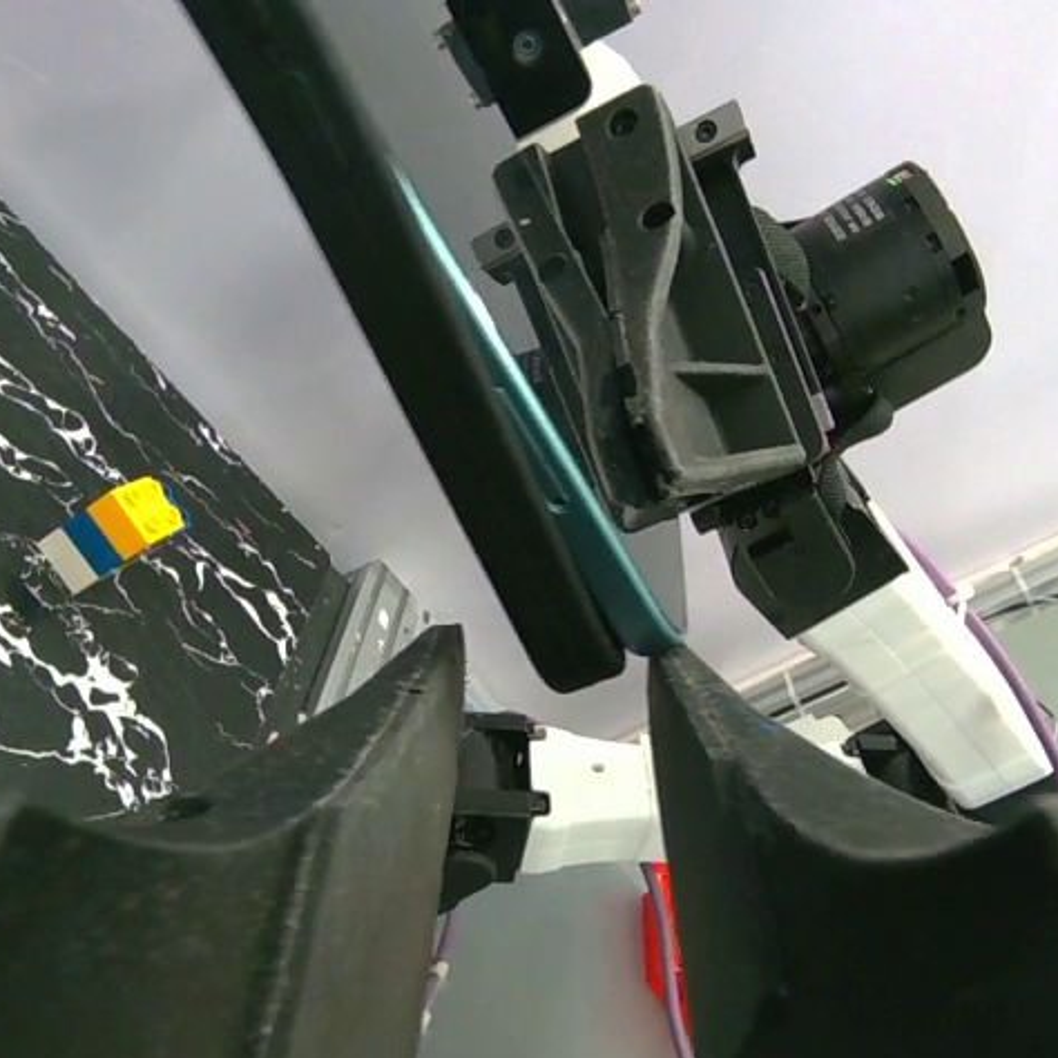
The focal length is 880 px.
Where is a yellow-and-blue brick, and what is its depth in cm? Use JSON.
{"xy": [137, 514], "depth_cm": 43.4}
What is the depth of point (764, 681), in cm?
78.3
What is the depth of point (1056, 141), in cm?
54.1
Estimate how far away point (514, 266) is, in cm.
22.3
